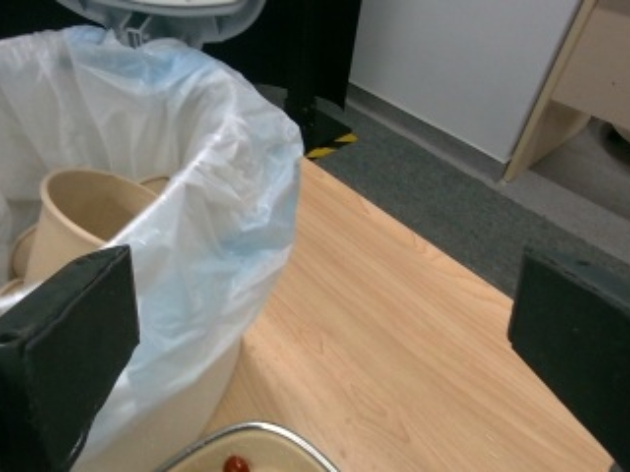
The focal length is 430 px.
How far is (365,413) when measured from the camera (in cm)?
35.0

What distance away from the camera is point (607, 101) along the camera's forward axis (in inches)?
48.34

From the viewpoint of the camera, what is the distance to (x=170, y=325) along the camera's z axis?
0.159m

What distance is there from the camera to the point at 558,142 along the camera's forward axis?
167.8 cm

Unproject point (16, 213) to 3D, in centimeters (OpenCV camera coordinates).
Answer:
(-21.2, -1.6, 28.7)

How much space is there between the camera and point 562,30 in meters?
1.209

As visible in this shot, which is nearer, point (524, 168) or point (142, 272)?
point (142, 272)

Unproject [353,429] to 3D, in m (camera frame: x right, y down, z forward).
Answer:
(0.030, 0.154, 0.341)

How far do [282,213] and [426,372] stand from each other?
0.770 feet

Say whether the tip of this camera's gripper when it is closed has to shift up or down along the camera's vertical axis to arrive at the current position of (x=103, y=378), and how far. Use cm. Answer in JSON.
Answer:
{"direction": "down", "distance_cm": 1.7}

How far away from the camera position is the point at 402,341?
0.400 meters

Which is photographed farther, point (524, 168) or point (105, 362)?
point (524, 168)

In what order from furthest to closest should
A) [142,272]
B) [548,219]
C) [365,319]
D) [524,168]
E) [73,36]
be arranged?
[524,168] > [548,219] > [365,319] > [73,36] > [142,272]

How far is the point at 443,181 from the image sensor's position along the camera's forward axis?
1.535 m

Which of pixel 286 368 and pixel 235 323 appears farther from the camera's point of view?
pixel 286 368

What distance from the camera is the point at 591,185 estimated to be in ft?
5.127

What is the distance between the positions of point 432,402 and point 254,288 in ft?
0.743

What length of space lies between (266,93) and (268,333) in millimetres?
1487

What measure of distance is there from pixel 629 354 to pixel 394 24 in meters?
1.700

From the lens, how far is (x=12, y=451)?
0.057 m

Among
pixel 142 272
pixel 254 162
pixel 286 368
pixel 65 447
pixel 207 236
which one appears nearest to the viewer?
pixel 65 447

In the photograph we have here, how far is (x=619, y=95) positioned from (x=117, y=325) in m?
1.464

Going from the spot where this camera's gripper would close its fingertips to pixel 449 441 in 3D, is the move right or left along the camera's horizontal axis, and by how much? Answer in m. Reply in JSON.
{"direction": "right", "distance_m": 0.104}

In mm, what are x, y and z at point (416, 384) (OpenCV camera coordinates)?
(86, 127, 371)

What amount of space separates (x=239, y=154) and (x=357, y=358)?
0.247 m

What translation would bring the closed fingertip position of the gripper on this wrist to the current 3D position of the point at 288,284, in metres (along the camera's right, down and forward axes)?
(-0.029, 0.041, 0.325)

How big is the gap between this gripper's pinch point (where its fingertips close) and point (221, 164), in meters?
0.096
